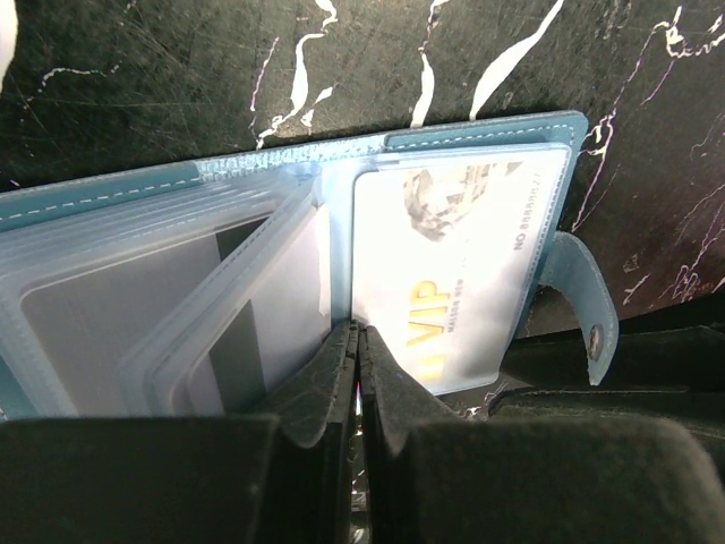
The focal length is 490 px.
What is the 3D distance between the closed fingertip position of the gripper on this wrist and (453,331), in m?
0.03

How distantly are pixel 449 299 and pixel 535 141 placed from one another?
5.2 centimetres

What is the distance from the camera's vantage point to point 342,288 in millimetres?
134

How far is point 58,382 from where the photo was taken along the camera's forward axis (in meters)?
0.11

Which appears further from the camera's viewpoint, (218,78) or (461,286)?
(461,286)

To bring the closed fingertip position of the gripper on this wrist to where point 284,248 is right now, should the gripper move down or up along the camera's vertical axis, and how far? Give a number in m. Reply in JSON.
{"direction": "up", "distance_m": 0.024}

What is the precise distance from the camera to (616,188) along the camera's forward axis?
164 millimetres

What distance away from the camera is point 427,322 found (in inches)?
6.06

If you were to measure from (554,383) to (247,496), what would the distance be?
161mm

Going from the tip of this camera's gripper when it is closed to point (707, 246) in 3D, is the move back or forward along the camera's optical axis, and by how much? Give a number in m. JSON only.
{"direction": "forward", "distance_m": 0.062}

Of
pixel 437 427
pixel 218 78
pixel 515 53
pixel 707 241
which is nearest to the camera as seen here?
pixel 437 427

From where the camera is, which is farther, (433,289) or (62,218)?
(433,289)

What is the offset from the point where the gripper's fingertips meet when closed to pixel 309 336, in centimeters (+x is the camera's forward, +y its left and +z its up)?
(-2.1, 1.2, 0.2)

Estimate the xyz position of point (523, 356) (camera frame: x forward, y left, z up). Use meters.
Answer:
(0.176, -0.058, -0.030)

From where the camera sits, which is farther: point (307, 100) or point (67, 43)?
point (307, 100)

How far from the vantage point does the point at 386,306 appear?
5.65 inches

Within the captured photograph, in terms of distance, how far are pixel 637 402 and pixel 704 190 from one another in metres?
0.10

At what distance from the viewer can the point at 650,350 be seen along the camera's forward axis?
0.521 feet

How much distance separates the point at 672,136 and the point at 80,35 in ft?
0.55

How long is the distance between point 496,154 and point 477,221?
19mm

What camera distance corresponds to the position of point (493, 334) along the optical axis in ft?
0.56

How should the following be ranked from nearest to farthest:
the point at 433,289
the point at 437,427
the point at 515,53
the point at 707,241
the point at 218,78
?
1. the point at 437,427
2. the point at 218,78
3. the point at 515,53
4. the point at 433,289
5. the point at 707,241

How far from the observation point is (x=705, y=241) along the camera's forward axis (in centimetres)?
20.8

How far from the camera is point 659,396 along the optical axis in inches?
5.52

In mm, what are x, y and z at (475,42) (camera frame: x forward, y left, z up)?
(113, -26, 53)

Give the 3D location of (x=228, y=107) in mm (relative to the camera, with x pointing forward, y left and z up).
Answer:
(100, 27, 34)
